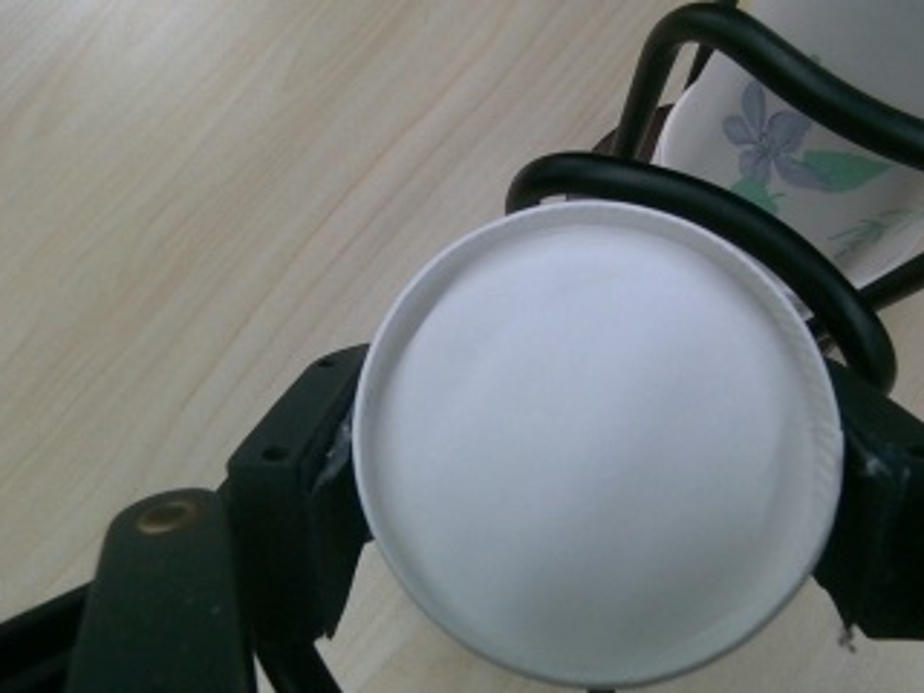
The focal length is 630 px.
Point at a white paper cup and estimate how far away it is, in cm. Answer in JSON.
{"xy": [599, 449], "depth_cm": 7.2}
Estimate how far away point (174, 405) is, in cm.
21.5
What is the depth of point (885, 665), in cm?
19.3
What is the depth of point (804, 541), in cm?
7.0
